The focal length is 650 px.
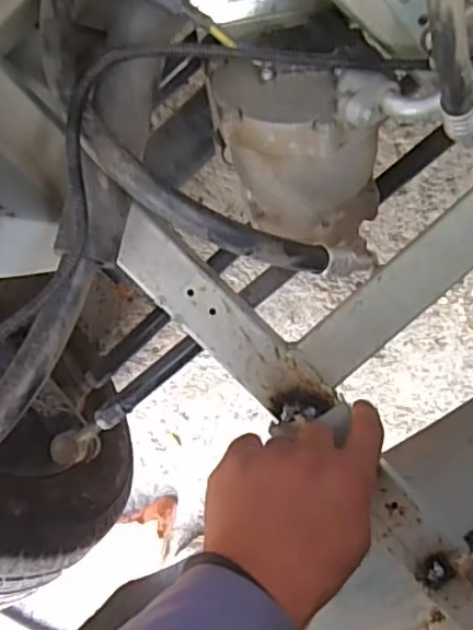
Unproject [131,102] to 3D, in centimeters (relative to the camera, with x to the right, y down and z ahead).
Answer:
(-6.2, -12.8, 39.5)

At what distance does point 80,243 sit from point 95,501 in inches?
16.08

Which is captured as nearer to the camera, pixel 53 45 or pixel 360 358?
pixel 53 45

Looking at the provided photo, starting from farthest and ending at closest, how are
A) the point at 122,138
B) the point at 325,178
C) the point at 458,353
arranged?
1. the point at 458,353
2. the point at 325,178
3. the point at 122,138

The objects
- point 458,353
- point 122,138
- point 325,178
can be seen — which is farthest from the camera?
point 458,353

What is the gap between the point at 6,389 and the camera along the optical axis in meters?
0.368

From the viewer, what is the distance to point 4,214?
14.72 inches

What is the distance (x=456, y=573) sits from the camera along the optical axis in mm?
437

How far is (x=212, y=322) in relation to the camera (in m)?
0.452

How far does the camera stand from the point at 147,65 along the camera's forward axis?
40.0 centimetres

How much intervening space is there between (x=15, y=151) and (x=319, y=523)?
31.7 centimetres

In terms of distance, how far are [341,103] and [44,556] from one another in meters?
0.471

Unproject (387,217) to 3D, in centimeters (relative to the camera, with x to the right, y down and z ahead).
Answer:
(20.3, -13.2, 85.6)

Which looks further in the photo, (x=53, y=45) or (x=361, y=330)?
(x=361, y=330)

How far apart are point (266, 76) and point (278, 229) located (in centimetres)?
11.1

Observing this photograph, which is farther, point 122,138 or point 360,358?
point 360,358

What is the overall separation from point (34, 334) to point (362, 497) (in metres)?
0.209

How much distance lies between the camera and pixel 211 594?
326 millimetres

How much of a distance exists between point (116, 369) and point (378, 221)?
395mm

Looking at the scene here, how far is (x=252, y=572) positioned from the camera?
0.341m

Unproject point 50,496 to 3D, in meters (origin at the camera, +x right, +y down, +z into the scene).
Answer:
(-0.174, 0.172, 0.647)

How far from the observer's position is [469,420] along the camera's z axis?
646mm

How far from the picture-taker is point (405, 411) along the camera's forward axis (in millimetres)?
880
